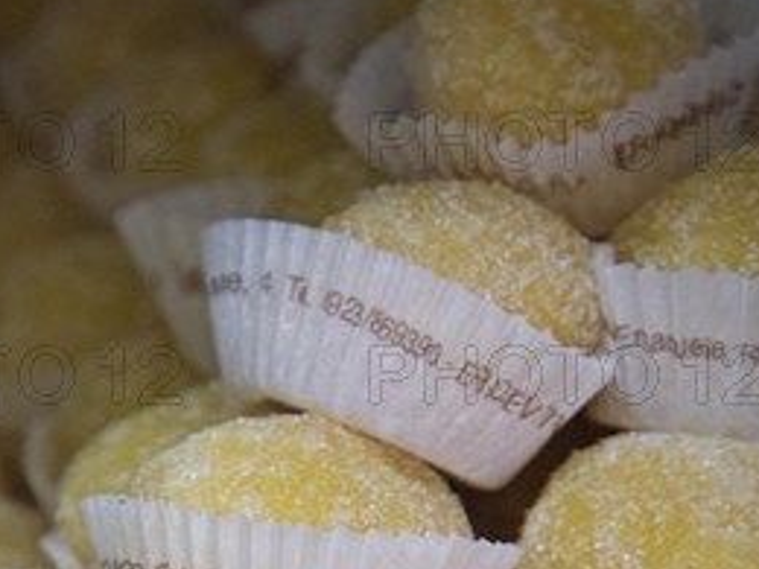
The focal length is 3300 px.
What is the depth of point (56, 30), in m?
0.51
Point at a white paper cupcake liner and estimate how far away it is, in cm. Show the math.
Location: (588, 153)
Endpoints: (354, 147), (751, 88)
Size in the image = √((751 - 354)² + (147 - 88)²) = 401 px
True size ≈ 4.8 cm
Distance = focal length × true size / size in the image = 3300 × 4.8 / 401 = 39.5 cm
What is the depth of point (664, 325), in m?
0.39
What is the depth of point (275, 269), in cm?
39.0
